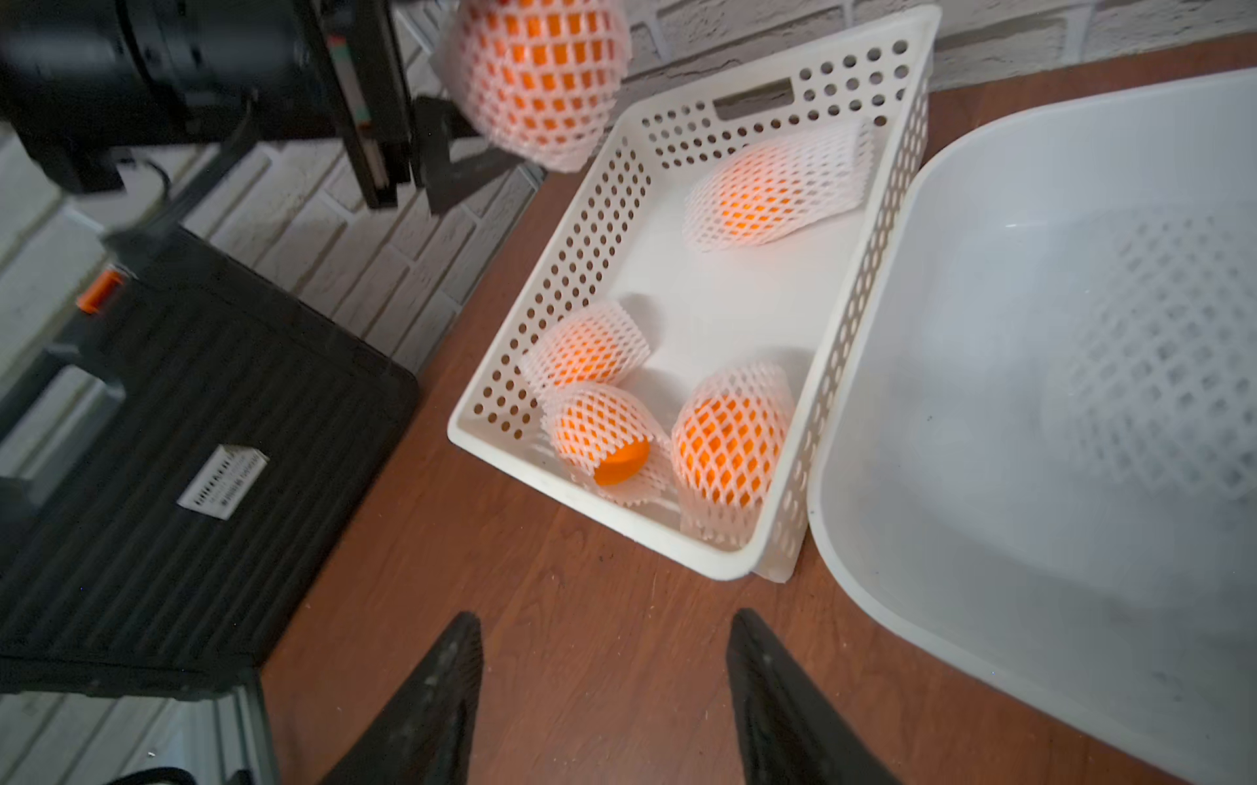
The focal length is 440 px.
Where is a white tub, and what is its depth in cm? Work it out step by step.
Location: (1071, 579)
Endpoints: (1032, 110), (1032, 704)
Apparent size = 704 - 110 = 594 px
Real size: about 24.1 cm
Distance from the camera = focal length * real size / apparent size = 440 * 24.1 / 594 = 17.9 cm
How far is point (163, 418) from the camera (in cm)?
38.2
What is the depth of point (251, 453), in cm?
42.9
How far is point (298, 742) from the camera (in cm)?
38.8
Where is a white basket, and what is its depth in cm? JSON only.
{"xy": [770, 301], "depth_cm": 32.2}
